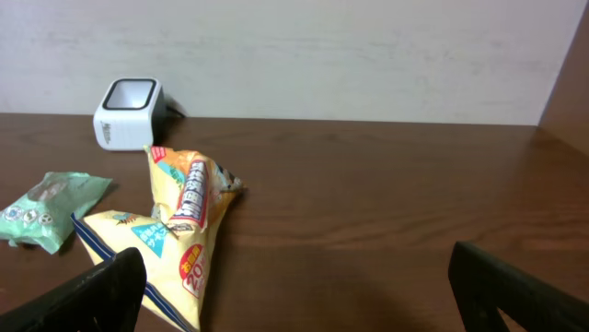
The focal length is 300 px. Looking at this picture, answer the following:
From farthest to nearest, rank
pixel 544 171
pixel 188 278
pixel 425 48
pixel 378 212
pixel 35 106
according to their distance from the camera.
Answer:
pixel 35 106 > pixel 425 48 > pixel 544 171 > pixel 378 212 > pixel 188 278

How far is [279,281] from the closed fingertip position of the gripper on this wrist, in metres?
0.199

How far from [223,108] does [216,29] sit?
0.477 ft

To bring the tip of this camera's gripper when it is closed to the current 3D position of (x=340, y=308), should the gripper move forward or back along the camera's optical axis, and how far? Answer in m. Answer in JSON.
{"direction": "forward", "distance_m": 0.161}

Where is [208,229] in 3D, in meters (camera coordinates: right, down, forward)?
(-0.072, 0.056, 0.258)

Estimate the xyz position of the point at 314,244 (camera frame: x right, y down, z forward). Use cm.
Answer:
(2.4, 8.5, 31.9)

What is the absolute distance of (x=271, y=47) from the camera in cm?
53.4

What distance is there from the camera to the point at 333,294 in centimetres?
26.8

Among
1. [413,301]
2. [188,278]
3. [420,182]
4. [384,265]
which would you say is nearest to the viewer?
[188,278]

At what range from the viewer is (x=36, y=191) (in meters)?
0.312

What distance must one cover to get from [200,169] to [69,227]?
0.158m

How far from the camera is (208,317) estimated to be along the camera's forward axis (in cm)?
24.7

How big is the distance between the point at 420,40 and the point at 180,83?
44.6cm

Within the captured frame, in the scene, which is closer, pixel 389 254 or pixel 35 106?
pixel 389 254

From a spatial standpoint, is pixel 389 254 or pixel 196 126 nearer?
pixel 389 254

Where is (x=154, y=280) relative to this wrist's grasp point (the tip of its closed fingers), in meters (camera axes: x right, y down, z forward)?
(-0.101, 0.051, 0.124)

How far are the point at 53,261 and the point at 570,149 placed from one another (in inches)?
30.16

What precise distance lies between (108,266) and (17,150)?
0.557m

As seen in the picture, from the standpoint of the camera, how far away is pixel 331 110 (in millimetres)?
595

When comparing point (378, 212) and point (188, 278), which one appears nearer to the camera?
point (188, 278)

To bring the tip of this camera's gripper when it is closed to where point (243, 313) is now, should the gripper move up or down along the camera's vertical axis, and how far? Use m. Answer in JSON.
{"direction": "down", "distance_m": 0.090}

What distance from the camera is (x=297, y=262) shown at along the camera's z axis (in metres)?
0.298

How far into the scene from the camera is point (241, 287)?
273 millimetres

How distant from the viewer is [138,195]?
0.382m

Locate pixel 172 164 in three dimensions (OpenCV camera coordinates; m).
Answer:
(-0.125, 0.000, 0.313)

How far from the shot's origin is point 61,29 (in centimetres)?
51.7
